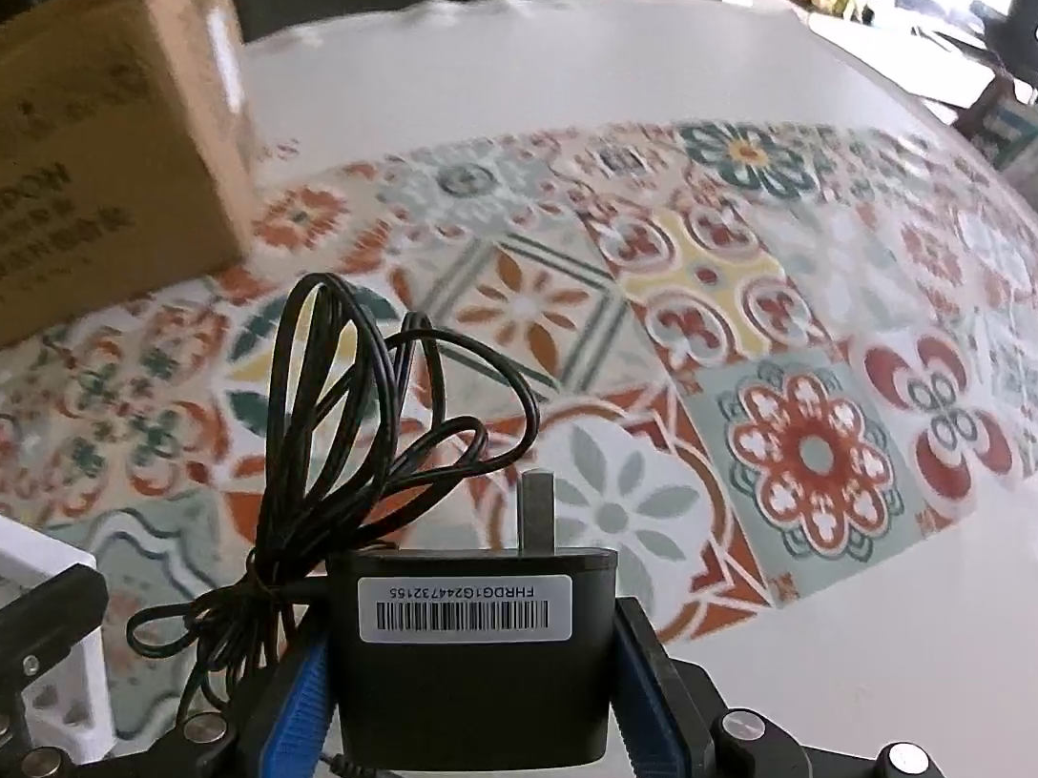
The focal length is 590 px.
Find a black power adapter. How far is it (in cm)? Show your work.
Location: (475, 666)
Edges: (330, 630), (614, 617)
Size in pixels = √((614 − 330)² + (630 − 617)²) = 284 px
Physical size ≈ 5.1 cm
Depth = focal length × physical size / size in pixels = 590 × 5.1 / 284 = 10.6 cm
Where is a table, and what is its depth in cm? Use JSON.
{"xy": [941, 714], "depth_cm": 15.3}
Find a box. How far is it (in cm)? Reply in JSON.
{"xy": [53, 180], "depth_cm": 18.5}
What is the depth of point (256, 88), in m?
0.377
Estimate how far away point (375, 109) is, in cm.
33.8
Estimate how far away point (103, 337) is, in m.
0.252
